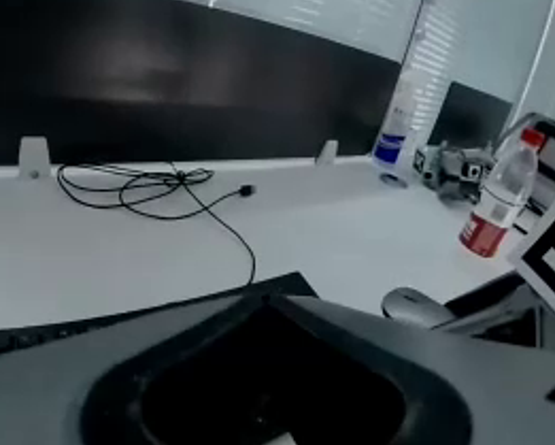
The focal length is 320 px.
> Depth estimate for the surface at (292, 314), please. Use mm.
about 100 millimetres
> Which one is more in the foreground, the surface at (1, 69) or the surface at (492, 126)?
the surface at (1, 69)
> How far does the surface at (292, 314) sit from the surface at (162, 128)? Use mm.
about 402 millimetres
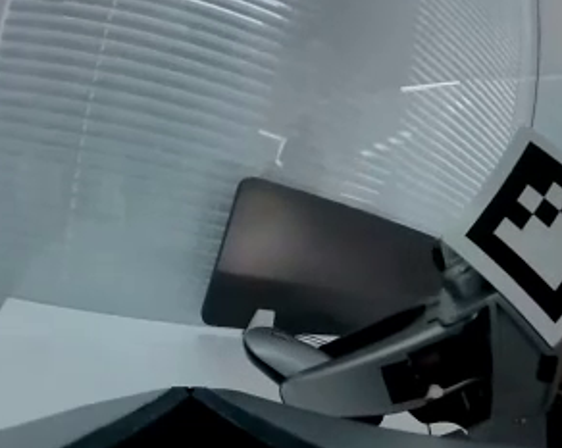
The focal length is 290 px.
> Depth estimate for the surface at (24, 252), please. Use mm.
about 308 millimetres
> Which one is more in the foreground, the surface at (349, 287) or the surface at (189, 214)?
the surface at (189, 214)
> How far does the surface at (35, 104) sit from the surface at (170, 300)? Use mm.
about 357 millimetres
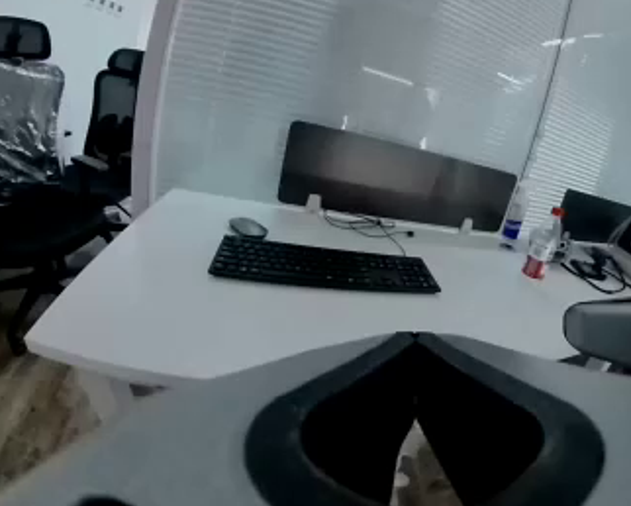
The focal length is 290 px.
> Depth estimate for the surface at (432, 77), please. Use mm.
about 729 millimetres
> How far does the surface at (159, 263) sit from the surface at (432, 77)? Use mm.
about 838 millimetres
